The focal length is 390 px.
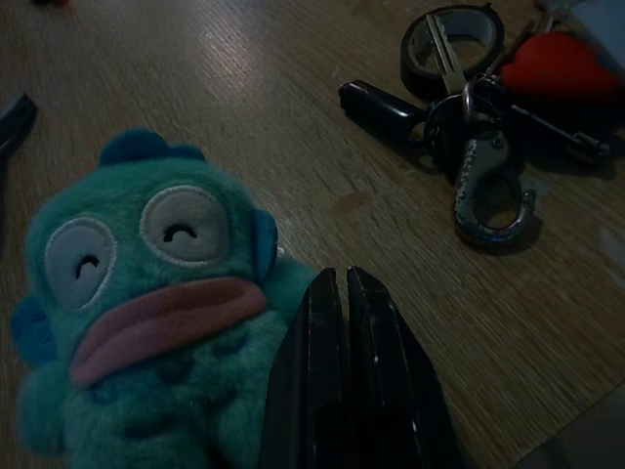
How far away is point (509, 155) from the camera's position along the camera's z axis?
13.5cm

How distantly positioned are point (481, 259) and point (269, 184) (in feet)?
0.289

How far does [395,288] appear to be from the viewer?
0.439 feet

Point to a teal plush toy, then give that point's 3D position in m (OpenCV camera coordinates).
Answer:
(146, 292), at (-0.040, 0.012, 0.096)

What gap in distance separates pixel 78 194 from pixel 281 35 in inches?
6.25

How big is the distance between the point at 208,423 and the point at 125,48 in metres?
0.249

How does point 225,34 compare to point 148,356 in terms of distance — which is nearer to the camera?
point 148,356

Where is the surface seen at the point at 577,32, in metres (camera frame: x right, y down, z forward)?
(0.104, -0.082, 0.154)

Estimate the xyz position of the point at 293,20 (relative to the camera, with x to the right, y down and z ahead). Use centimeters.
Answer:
(-1.1, -12.8, 22.7)

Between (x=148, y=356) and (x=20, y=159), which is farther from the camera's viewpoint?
(x=20, y=159)

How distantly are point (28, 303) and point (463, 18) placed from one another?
8.16 inches

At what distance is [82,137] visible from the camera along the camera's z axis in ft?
0.693

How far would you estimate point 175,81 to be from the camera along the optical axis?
219mm

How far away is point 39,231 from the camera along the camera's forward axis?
0.109 meters

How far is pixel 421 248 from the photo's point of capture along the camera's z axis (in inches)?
5.48

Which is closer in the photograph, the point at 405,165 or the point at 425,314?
the point at 425,314

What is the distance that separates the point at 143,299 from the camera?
0.094 meters

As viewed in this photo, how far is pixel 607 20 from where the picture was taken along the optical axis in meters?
0.151
